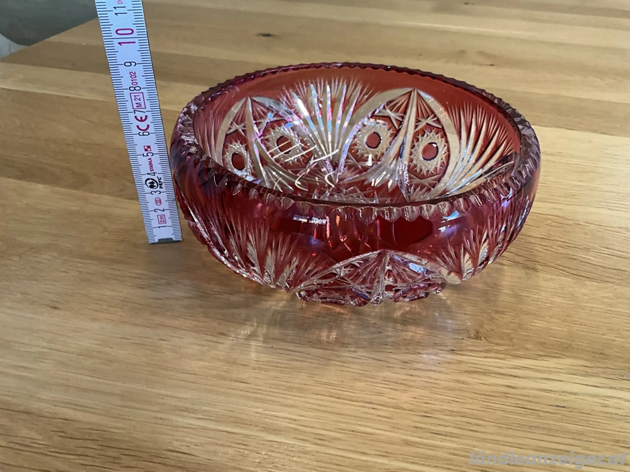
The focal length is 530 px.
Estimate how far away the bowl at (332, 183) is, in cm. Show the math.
Edge pixels: (171, 176), (539, 176)
Actual size: about 17.4 cm
Apparent size = 539 - 171 = 368 px
Distance from the camera = focal length * actual size / apparent size = 530 * 17.4 / 368 = 25.1 cm
